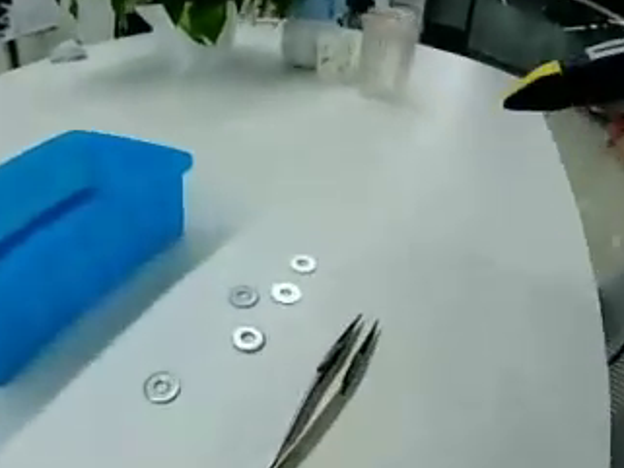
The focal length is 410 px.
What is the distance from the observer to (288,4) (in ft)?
2.077

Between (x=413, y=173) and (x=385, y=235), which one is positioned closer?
(x=385, y=235)

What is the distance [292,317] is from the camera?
0.213 m

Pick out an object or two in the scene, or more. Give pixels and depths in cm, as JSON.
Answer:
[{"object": "blue container", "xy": [35, 270], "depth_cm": 14.9}, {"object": "metal tweezers", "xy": [310, 410], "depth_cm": 16.6}]

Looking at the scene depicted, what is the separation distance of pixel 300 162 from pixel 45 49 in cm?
313.1

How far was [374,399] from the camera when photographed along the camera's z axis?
17.9cm

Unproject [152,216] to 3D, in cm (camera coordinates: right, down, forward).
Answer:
(-9.1, -1.2, 22.3)

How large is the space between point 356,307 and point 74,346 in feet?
0.504

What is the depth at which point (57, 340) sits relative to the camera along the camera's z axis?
17.3 centimetres

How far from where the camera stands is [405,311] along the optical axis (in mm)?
230

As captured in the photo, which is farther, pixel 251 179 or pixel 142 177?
pixel 251 179

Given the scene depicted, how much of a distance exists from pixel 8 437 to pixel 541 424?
0.264 meters

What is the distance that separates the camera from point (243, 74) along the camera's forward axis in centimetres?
63.7

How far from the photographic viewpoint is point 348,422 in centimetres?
16.6

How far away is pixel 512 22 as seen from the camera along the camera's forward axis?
5.360 meters

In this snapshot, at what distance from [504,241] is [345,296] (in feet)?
0.552

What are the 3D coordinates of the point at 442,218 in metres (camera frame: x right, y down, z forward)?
(0.107, -0.015, 0.326)
